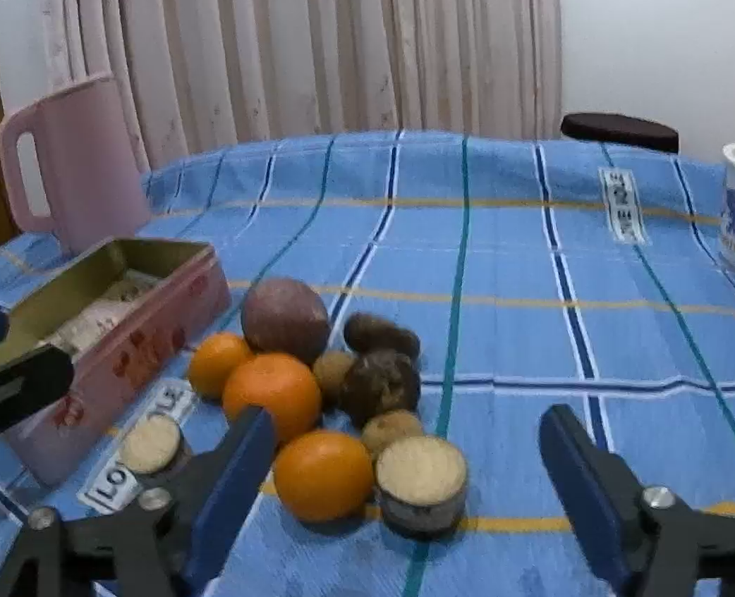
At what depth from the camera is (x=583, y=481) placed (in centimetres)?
7.6

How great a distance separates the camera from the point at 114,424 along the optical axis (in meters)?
0.21

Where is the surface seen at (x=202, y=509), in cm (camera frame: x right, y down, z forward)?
(-3.2, 3.9, 7.0)

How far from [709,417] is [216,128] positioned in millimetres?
1245

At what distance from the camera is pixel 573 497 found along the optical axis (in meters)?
0.08

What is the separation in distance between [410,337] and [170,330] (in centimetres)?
15.5

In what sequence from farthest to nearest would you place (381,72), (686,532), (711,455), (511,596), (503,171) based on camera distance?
1. (381,72)
2. (503,171)
3. (711,455)
4. (511,596)
5. (686,532)

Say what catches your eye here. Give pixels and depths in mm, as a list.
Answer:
- purple round fruit [285, 316]: 223 mm

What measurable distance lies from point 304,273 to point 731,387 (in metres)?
0.31

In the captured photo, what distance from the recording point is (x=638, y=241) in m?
0.33

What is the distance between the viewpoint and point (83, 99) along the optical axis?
0.39m

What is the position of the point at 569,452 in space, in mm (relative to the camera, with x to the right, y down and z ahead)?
(44, 34, 84)

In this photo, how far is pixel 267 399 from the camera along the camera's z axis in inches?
7.24

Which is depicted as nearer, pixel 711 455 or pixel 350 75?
pixel 711 455

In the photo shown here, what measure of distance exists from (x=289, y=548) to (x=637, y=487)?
0.13m

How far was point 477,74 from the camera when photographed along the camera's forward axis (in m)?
1.77

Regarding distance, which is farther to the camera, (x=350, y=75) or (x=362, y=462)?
(x=350, y=75)

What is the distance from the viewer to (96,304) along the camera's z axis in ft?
1.11
